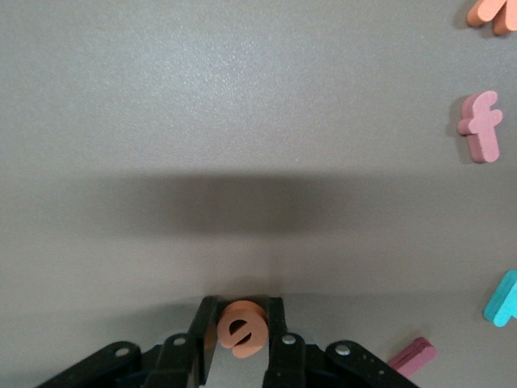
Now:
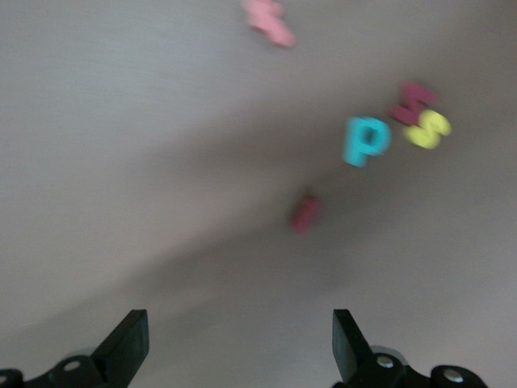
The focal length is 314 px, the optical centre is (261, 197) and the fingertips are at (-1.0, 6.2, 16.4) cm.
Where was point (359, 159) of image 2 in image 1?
[506, 321]
